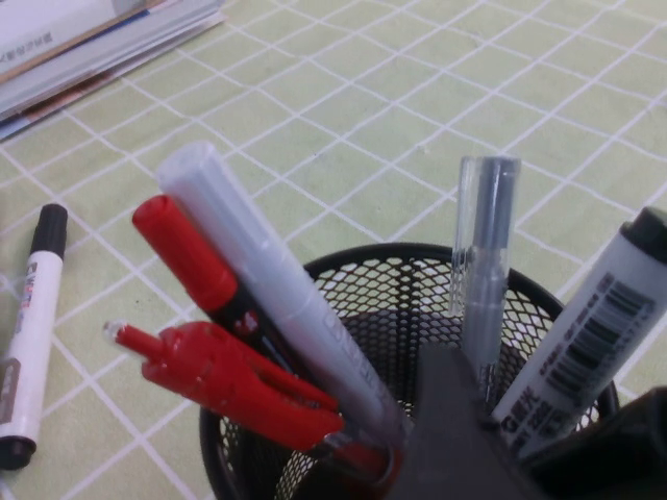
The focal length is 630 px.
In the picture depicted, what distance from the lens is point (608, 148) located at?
0.348m

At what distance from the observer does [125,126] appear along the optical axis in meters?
0.399

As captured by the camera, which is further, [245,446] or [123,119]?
[123,119]

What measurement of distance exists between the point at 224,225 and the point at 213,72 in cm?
33.4

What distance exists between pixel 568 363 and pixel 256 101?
0.321 m

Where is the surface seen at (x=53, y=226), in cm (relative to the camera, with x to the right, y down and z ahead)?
(-13.7, -1.6, 31.9)

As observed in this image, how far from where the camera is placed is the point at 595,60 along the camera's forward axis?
410 millimetres

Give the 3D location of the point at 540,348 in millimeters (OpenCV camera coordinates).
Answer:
(45, 19, 134)

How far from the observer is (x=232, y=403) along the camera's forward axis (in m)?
0.134

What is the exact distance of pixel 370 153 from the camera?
14.24 inches

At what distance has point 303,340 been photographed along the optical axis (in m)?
0.153

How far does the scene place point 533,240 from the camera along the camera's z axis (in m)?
0.305

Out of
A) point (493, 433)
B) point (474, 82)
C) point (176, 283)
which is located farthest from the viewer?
point (474, 82)

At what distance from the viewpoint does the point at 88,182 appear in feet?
1.189

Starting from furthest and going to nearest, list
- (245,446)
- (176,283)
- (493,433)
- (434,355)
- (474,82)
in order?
(474,82)
(176,283)
(245,446)
(434,355)
(493,433)

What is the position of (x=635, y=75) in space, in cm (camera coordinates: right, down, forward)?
(19.1, -11.4, 39.5)

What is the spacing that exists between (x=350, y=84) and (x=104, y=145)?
159 mm

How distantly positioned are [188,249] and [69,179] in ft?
0.889

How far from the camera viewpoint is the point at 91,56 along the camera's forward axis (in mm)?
413

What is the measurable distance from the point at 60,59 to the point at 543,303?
13.97 inches

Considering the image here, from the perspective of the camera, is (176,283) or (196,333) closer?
(196,333)

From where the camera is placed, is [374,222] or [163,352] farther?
[374,222]
